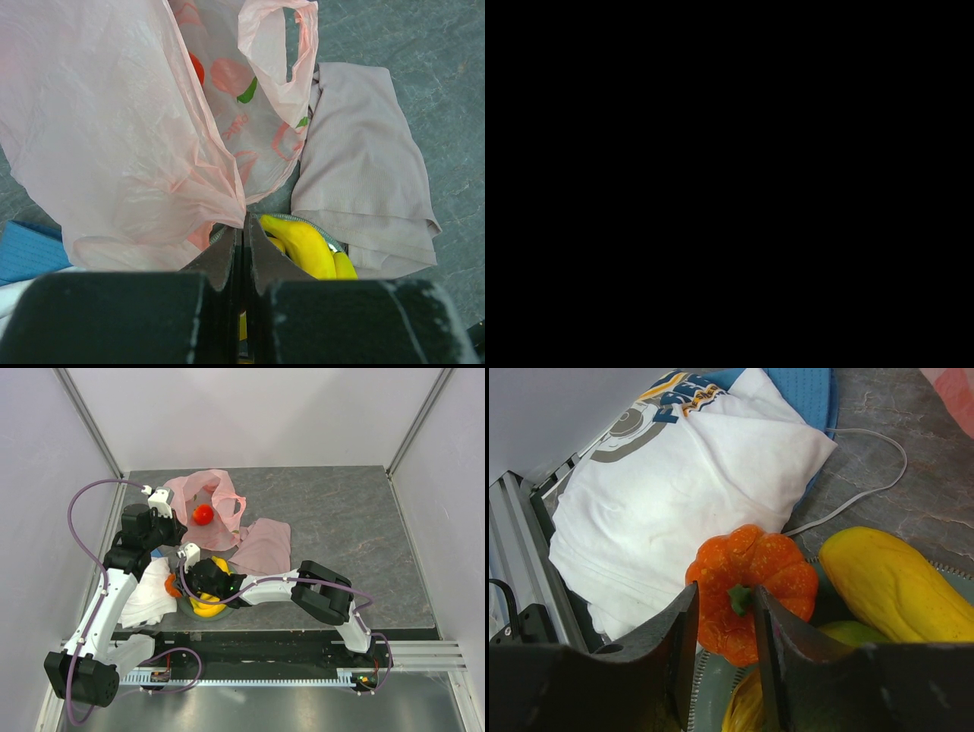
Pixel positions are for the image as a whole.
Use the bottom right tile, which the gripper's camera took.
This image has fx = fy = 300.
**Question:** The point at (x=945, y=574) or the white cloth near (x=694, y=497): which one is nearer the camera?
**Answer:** The point at (x=945, y=574).

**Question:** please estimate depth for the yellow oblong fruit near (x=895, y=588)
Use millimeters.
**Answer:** Approx. 141 millimeters.

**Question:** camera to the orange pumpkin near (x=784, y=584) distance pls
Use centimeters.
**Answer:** Approx. 15 centimeters.

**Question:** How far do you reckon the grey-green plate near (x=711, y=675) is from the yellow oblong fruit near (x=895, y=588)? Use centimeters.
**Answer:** Approx. 13 centimeters.

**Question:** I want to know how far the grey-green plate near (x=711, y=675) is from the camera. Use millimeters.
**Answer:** Approx. 201 millimeters.

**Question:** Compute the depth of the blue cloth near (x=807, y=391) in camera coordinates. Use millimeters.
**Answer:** Approx. 238 millimeters.

